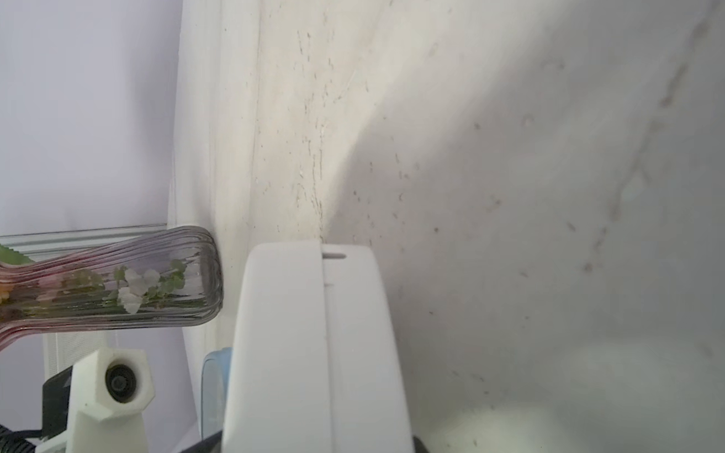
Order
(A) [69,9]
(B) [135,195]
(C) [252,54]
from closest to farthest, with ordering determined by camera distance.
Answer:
1. (C) [252,54]
2. (A) [69,9]
3. (B) [135,195]

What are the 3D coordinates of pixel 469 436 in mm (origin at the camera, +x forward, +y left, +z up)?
(118, -33, -62)

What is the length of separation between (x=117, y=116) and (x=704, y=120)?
0.63 metres

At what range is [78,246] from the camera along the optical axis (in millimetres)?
698

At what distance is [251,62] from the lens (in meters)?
0.25

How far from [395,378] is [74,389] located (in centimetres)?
17.4

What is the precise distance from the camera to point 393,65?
0.14 m

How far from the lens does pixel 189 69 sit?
0.41m

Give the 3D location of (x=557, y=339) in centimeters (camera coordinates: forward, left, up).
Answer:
(9.5, -4.6, -2.6)

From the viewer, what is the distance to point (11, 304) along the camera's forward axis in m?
0.28

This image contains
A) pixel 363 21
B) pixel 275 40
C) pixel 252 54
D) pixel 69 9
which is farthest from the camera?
pixel 69 9

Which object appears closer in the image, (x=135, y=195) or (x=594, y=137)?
(x=594, y=137)

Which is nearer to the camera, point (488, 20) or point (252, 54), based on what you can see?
point (488, 20)

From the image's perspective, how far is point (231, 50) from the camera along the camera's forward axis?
283 mm

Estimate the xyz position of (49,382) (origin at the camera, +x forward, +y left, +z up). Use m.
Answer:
(0.168, 0.161, -0.075)

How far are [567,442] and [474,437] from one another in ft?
0.10

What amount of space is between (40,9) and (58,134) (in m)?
0.19

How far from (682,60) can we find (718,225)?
2.8cm

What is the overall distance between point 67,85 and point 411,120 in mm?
536

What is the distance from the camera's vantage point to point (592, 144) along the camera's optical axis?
8.7 centimetres

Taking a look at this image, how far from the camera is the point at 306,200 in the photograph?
0.20 meters

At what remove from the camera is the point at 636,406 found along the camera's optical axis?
83mm

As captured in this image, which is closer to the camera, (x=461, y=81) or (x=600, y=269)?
(x=600, y=269)
